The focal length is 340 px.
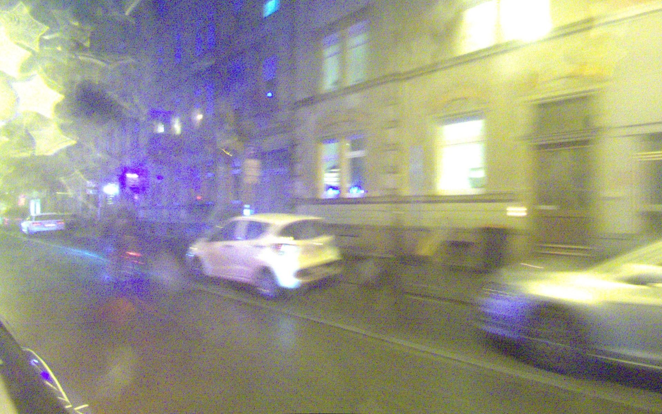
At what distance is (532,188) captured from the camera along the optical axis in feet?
24.9

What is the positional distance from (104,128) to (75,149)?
8142 millimetres

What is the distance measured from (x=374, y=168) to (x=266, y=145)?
532 cm

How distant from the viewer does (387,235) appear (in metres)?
9.59

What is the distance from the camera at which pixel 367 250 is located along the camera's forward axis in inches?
395

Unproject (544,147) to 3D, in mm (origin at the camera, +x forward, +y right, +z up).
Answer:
(7530, 4795, 1241)

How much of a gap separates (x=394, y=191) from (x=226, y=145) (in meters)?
7.69

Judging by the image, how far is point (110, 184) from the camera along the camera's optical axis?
26.3 m

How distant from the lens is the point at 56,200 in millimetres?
36968

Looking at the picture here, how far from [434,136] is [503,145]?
5.59ft

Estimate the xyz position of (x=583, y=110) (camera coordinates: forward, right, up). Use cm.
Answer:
(934, 701, 252)

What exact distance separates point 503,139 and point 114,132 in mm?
26197

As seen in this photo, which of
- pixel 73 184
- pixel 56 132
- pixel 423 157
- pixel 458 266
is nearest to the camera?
pixel 458 266

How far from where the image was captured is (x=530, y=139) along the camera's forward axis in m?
7.55

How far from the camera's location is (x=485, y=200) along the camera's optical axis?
26.7ft

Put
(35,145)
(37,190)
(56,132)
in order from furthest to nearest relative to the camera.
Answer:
(35,145) → (37,190) → (56,132)

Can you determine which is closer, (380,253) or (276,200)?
(380,253)

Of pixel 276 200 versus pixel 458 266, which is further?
pixel 276 200

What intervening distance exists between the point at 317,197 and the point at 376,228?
255cm

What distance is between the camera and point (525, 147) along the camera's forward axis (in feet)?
24.9

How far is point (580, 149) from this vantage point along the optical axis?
281 inches

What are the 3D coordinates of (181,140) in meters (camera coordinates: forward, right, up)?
(18.31, -7.69, 3.38)
